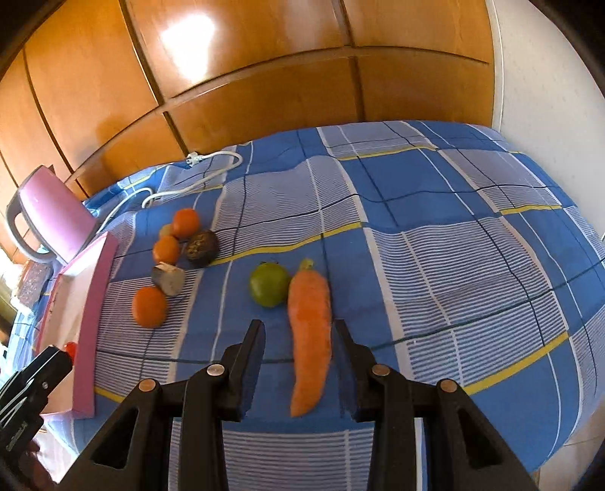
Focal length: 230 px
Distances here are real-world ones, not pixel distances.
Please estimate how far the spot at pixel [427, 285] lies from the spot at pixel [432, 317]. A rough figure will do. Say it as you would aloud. three centimetres
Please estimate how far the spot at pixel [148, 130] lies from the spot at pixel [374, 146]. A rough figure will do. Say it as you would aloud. forty-six centimetres
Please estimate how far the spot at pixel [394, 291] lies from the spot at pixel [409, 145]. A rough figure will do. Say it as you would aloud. twenty-six centimetres
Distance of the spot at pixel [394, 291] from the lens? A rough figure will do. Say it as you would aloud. sixteen centimetres
